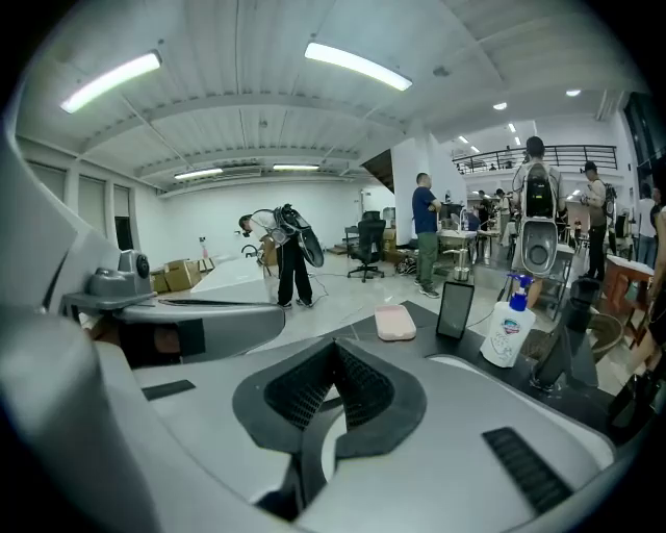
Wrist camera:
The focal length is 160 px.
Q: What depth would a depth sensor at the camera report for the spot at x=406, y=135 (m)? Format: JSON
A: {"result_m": 2.35}
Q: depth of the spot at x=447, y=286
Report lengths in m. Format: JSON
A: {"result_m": 0.27}
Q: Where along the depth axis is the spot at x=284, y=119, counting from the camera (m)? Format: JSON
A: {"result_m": 2.06}
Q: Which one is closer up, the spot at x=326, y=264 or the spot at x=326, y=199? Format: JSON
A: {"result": "spot at x=326, y=264"}
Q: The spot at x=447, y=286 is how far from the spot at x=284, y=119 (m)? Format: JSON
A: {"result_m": 3.23}
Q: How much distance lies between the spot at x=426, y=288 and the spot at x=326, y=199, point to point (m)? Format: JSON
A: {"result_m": 4.27}
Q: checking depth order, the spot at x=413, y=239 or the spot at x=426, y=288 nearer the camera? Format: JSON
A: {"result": "spot at x=426, y=288"}
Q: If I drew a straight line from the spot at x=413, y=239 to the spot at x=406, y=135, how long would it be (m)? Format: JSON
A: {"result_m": 2.11}
